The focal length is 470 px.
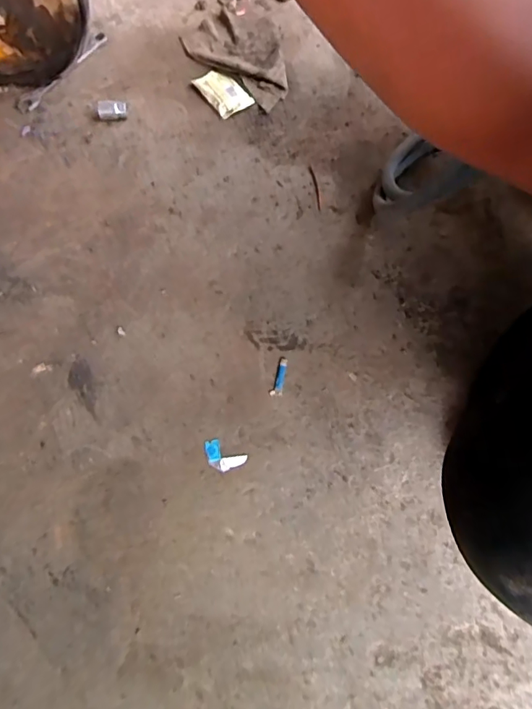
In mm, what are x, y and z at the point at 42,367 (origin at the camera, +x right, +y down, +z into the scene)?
(-256, 15, 535)

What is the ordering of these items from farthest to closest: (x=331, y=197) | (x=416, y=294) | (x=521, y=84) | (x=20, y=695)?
(x=331, y=197), (x=416, y=294), (x=20, y=695), (x=521, y=84)

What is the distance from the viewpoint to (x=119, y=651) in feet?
1.395

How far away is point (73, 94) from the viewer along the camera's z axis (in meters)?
0.702

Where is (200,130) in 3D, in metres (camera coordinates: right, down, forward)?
(-0.096, -0.327, 0.684)

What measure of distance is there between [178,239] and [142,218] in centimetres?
5.6

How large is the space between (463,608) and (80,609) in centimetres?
36.1

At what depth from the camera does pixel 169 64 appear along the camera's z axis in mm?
727

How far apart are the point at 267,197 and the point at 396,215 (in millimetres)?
174

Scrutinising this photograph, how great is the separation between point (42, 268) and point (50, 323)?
0.081 m

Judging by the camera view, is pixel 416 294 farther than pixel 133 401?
Yes

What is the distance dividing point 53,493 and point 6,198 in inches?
15.68

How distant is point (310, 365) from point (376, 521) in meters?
0.181

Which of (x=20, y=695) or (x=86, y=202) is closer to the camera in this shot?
(x=20, y=695)

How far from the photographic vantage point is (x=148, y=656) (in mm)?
423

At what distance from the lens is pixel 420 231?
0.604 metres

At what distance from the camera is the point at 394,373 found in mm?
541

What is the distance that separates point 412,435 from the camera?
20.29 inches

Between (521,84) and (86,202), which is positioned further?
(86,202)

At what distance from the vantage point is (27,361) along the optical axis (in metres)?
0.539

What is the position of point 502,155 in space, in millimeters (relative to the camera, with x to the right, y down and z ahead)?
(117, -98, 231)

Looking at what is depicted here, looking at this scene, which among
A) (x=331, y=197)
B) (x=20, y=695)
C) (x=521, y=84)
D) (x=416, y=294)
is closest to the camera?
(x=521, y=84)

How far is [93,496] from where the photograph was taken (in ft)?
1.572
